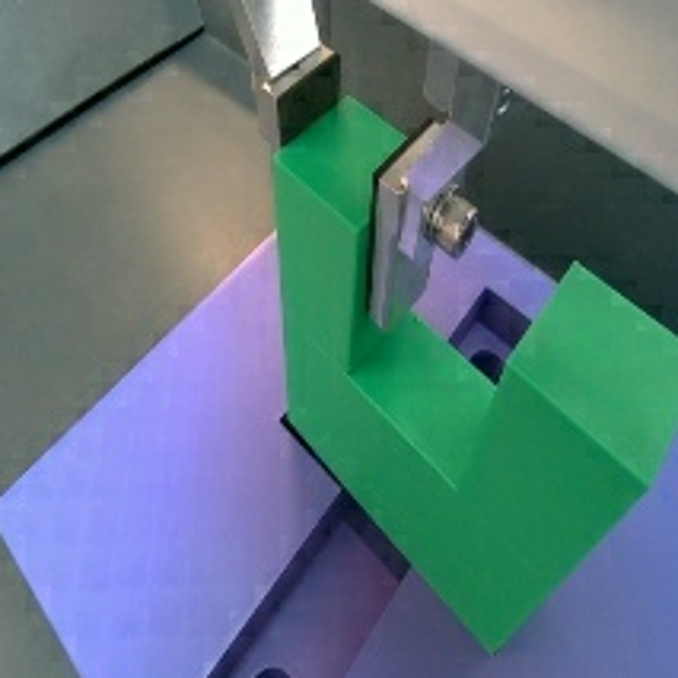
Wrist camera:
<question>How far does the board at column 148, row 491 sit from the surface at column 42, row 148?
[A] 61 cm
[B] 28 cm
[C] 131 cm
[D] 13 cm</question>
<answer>[B] 28 cm</answer>
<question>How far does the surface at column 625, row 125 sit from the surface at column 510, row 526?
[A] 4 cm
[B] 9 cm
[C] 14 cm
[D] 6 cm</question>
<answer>[B] 9 cm</answer>
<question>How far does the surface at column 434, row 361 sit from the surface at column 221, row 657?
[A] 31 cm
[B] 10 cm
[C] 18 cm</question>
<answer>[B] 10 cm</answer>
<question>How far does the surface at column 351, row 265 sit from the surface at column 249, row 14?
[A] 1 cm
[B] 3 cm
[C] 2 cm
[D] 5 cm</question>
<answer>[D] 5 cm</answer>
